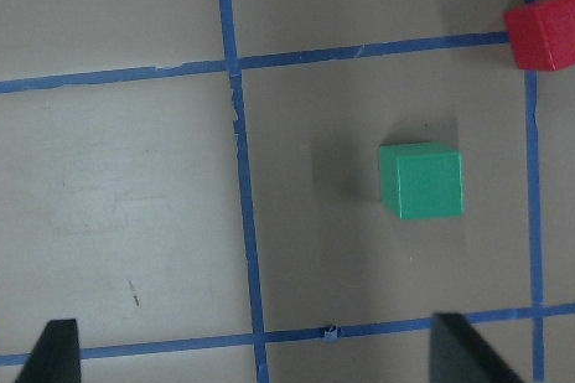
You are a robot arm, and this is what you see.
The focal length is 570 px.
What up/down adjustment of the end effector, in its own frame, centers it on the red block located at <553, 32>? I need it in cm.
up: 9.3
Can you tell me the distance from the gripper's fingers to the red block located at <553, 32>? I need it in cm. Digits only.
36.9
